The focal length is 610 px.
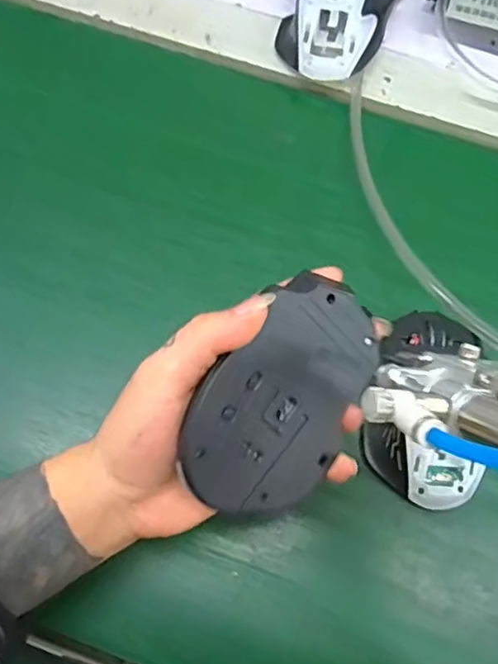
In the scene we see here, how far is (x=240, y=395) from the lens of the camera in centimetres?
26.4

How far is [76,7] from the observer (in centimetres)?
48.3

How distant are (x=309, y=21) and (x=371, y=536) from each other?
352 mm

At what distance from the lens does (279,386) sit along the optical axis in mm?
272

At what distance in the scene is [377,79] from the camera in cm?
46.3

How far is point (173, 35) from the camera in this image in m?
0.48

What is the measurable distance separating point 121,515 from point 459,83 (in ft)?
1.29

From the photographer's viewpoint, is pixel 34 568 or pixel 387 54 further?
pixel 387 54

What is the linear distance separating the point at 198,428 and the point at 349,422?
0.248 ft

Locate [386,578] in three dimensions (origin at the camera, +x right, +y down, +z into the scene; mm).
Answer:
(80, 145, 349)

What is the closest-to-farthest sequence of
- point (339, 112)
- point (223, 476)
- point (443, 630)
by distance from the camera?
1. point (223, 476)
2. point (443, 630)
3. point (339, 112)

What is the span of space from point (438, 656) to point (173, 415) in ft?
0.70

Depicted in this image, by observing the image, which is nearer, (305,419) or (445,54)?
(305,419)

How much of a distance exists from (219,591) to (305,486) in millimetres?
110

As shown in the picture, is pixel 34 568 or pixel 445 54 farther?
pixel 445 54

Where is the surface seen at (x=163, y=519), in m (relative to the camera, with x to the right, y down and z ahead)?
(-0.041, 0.091, 0.288)

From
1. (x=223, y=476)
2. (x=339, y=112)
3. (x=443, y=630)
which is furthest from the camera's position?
(x=339, y=112)

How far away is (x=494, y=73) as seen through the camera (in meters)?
0.47

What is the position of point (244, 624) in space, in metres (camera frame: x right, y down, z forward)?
(-0.002, 0.170, 0.343)

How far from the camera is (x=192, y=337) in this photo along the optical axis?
0.837 feet

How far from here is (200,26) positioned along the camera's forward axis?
0.48 m

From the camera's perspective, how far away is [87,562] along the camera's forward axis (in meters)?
0.29
